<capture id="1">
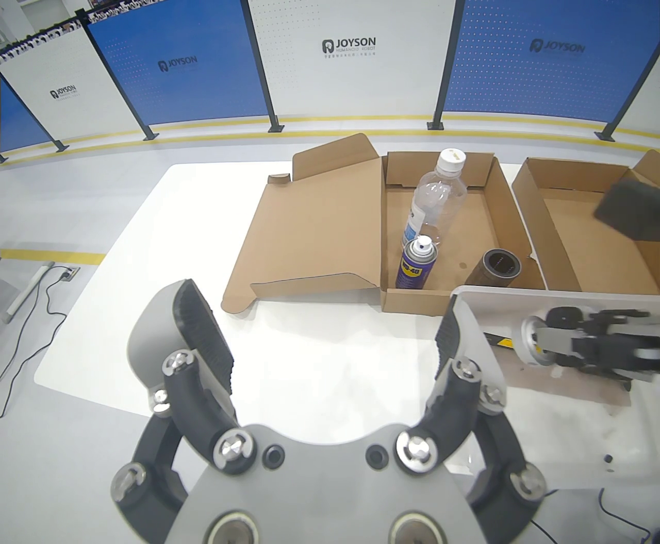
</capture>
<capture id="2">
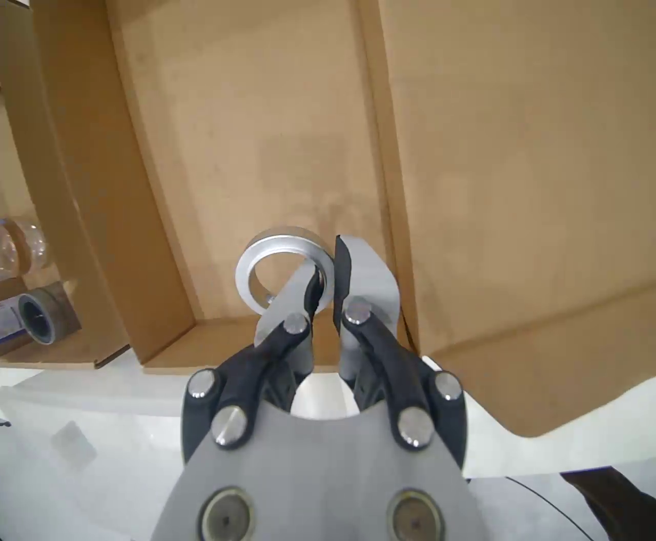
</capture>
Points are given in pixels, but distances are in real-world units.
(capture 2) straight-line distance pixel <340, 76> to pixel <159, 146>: 16.2 cm.
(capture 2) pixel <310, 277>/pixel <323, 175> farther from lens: Pixel <323, 175>.
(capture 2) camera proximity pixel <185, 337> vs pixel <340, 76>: Pixel <340, 76>.
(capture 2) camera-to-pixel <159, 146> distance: 20.5 cm.
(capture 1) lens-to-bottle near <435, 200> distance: 31.6 cm.
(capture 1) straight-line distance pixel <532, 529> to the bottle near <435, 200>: 113.5 cm.
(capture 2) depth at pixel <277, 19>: 16.4 cm.
